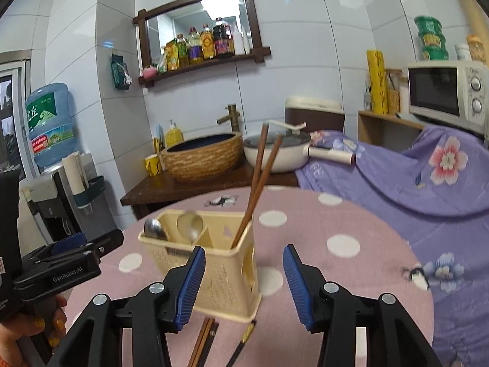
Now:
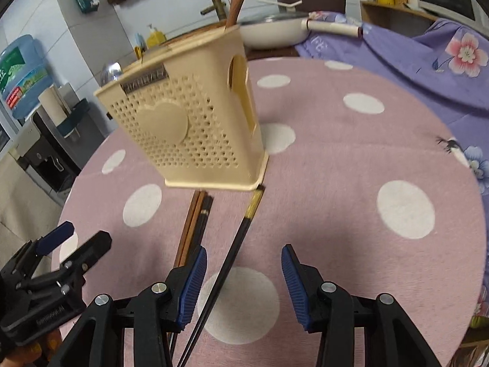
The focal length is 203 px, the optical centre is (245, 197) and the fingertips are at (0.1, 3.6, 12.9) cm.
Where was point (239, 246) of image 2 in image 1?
[236, 358]
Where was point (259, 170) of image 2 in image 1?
[254, 309]
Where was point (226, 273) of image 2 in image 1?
out of view
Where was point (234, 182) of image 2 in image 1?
[235, 315]
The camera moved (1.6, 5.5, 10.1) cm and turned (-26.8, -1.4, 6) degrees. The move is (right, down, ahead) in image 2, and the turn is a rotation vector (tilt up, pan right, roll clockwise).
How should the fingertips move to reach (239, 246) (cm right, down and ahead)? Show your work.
Same point in image 1: (236, 358)
Lens distortion: too large to triangulate
Depth ~ 17.9 cm
Right of the camera = (x - centre x) * depth / focal length = (239 - 245) * 17.9 / 203 = -0.5 cm
Down from the camera = (y - centre y) * depth / focal length = (246 - 197) * 17.9 / 203 = 4.3 cm
Offset = (right, down, depth) - fingertips = (-0.5, 4.3, 17.9) - (0.1, 3.6, 12.9) = (-0.6, 0.7, 5.0) cm
Is that point where the fingertips would close? no
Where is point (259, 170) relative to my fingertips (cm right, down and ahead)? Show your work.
Same point in image 1: (254, 309)
Lens distortion: too large to triangulate
Depth ~ 22.0 cm
Right of the camera = (x - centre x) * depth / focal length = (259 - 245) * 22.0 / 203 = 1.5 cm
Down from the camera = (y - centre y) * depth / focal length = (170 - 197) * 22.0 / 203 = -2.9 cm
Offset = (right, down, depth) - fingertips = (1.5, -2.9, 22.0) - (0.1, 3.6, 12.9) = (1.4, -6.5, 9.1) cm
Is that point where the fingertips would close? no
